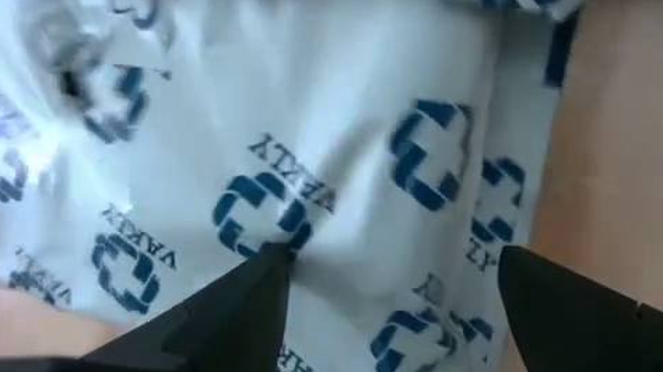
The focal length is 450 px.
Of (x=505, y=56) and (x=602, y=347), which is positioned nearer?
(x=602, y=347)

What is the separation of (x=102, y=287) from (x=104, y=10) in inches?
2.86

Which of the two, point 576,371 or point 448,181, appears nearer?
point 576,371

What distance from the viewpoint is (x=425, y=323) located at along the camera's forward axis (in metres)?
0.108

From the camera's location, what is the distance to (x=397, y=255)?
0.104 meters

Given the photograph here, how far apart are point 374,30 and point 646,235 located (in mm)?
104

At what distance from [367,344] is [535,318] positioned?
4.2cm

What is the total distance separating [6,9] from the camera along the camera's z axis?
0.122 m

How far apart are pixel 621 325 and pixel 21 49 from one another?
5.78 inches

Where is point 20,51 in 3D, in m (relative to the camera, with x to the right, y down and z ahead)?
(-0.081, -0.035, 0.121)

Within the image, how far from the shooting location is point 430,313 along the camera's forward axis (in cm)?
10.8

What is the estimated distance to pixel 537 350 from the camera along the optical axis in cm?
8.5

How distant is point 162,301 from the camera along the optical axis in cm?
12.1

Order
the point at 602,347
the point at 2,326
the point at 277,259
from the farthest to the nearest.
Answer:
the point at 2,326
the point at 277,259
the point at 602,347

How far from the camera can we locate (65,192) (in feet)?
0.402

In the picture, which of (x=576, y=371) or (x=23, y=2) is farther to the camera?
(x=23, y=2)

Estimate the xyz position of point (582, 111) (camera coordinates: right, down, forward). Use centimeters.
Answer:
(7.7, -2.3, 13.4)

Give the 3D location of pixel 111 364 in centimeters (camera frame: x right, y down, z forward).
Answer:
(-2.0, 1.7, 4.3)

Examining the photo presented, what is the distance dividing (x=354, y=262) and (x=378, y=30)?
2.09 inches

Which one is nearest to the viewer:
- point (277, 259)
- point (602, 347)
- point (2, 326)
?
point (602, 347)

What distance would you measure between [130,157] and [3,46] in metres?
0.046

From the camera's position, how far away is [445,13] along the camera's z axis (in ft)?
0.325

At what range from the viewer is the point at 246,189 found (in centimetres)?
11.0
